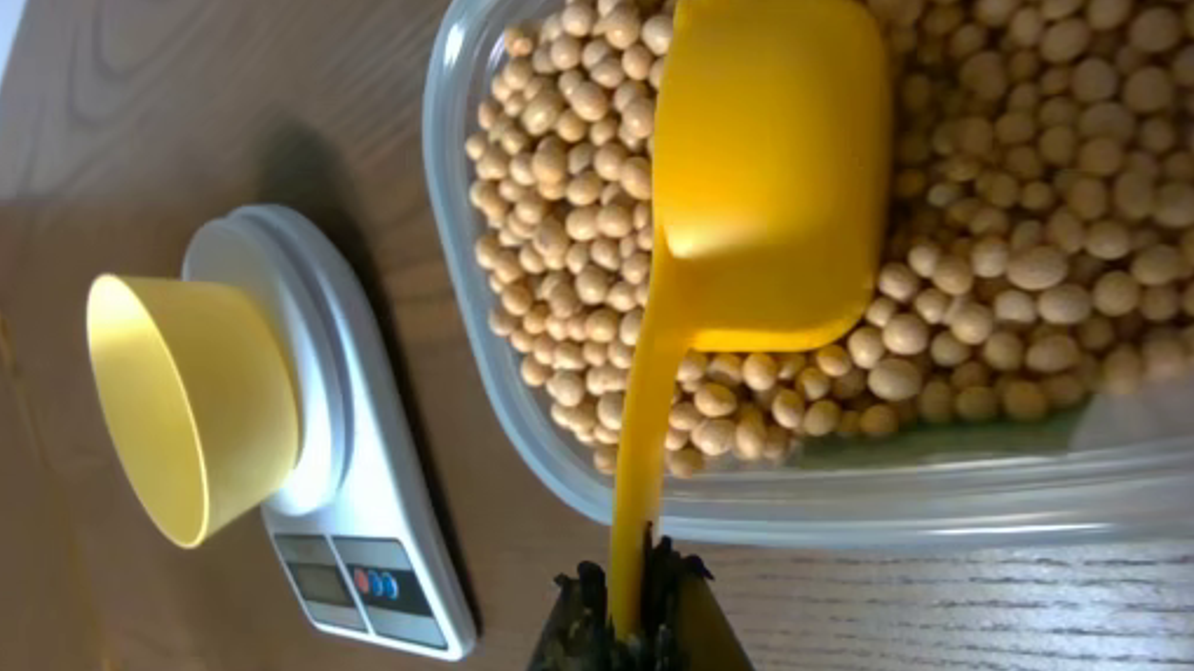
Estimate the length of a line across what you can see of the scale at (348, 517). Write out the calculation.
True size ≈ 21.7 cm
Edge pixels: (250, 207), (394, 649)
Apparent size = √((394 − 250)² + (649 − 207)²) = 465 px
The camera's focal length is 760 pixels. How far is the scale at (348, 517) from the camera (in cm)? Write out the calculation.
Depth = focal length × true size / apparent size = 760 × 21.7 / 465 = 35.5 cm
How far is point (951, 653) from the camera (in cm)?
19.1
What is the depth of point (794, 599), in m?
0.22
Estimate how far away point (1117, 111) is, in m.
0.11
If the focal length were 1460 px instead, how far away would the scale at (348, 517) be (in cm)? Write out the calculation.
Depth = focal length × true size / apparent size = 1460 × 21.7 / 465 = 68.1 cm
